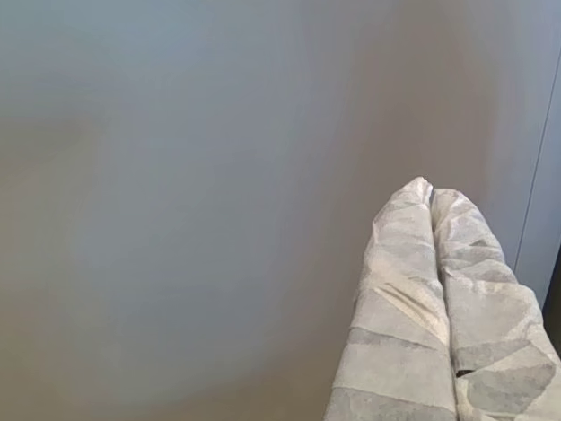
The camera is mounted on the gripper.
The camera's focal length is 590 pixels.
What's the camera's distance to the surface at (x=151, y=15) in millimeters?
284mm

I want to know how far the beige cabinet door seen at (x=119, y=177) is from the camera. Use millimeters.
323mm

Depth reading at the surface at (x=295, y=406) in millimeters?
518mm

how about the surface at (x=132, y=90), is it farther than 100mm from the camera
Yes

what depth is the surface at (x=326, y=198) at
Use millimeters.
394mm

